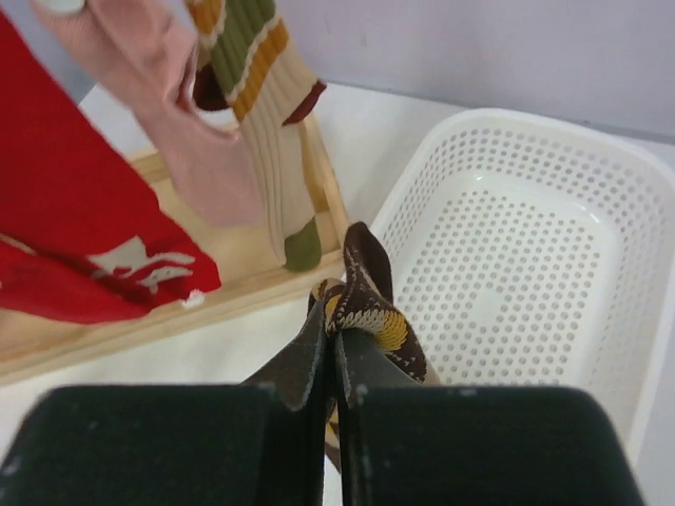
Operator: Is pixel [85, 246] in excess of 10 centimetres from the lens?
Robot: yes
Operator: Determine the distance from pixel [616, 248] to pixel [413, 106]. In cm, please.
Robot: roughly 29.9 centimetres
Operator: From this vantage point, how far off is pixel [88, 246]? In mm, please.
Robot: roughly 232 millimetres
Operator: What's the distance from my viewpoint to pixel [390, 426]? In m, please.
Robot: roughly 0.032 metres
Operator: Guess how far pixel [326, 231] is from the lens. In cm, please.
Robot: roughly 47.6 centimetres
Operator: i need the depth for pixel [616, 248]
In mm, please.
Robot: roughly 414 millimetres
